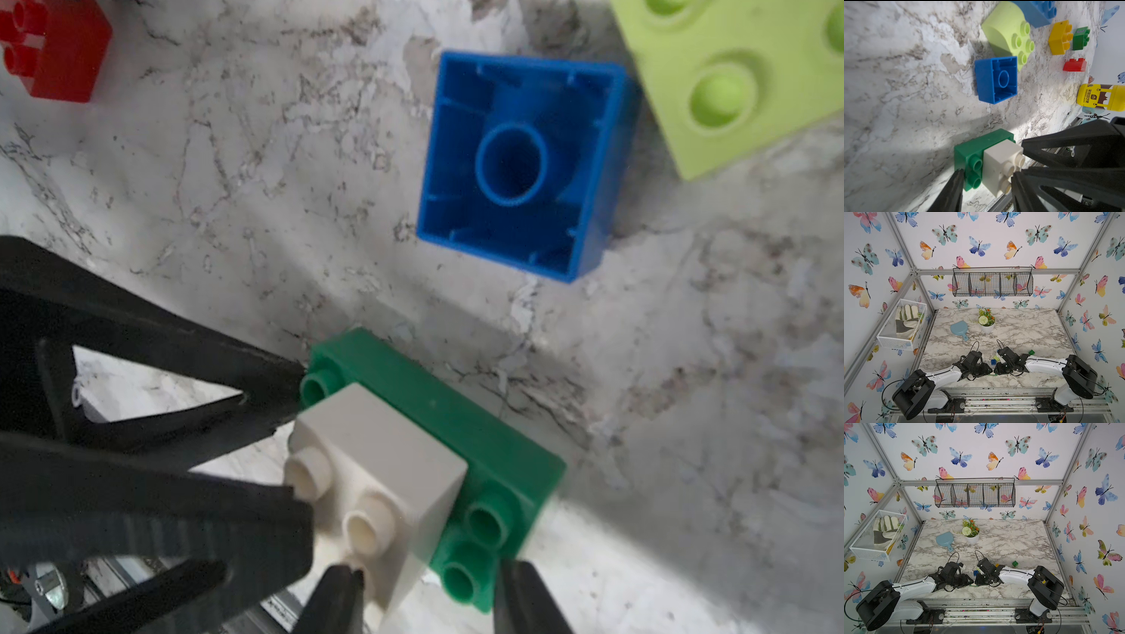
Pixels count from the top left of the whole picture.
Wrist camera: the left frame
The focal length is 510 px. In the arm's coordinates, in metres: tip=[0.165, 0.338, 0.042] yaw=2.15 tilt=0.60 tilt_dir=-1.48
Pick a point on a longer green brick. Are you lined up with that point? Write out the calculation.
Longer green brick: at (480, 424)
Where the gripper would land, going straight down: (420, 597)
Gap right in the image ≈ -0.001 m
Gap up in the image ≈ 0.022 m
Image right, in the arm's axes = (cos(yaw), sin(yaw)) = (cos(2.15), sin(2.15)) = (-0.547, 0.837)
Image up, in the arm's axes = (-sin(yaw), cos(yaw)) = (-0.837, -0.547)
Move = gap right × image right + gap up × image up = -0.001 × (-0.547, 0.837) + 0.022 × (-0.837, -0.547) = (-0.018, -0.013) m
New position = tip + move = (0.165, 0.338) + (-0.018, -0.013) = (0.147, 0.325) m
Length of the move = √((-0.018)² + (-0.013)²) = 0.022 m
Lined up (within 0.02 m)? 0.022 ≥ 0.02, so no
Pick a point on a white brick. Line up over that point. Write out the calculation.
White brick: at (379, 461)
Where the gripper would land, going straight down: (420, 597)
Gap right in the image ≈ -0.009 m
Gap up in the image ≈ 0.023 m
Image right, in the arm's axes = (cos(yaw), sin(yaw)) = (cos(2.15), sin(2.15)) = (-0.547, 0.837)
Image up, in the arm's axes = (-sin(yaw), cos(yaw)) = (-0.837, -0.547)
Move = gap right × image right + gap up × image up = -0.009 × (-0.547, 0.837) + 0.023 × (-0.837, -0.547) = (-0.014, -0.020) m
New position = tip + move = (0.165, 0.338) + (-0.014, -0.020) = (0.151, 0.318) m
Length of the move = √((-0.014)² + (-0.020)²) = 0.024 m
Lined up before moving (within 0.02 m)? 0.024 ≥ 0.02, so no
